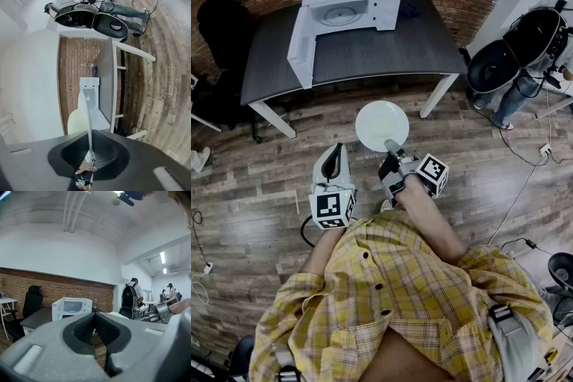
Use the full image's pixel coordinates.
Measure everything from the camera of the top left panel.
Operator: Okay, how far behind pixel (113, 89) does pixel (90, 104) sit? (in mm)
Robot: 396
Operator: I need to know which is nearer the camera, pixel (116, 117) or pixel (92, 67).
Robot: pixel (92, 67)
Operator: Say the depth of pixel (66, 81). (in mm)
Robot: 1210
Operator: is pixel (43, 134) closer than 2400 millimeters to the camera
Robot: Yes.
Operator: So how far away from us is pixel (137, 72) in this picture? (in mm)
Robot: 1097
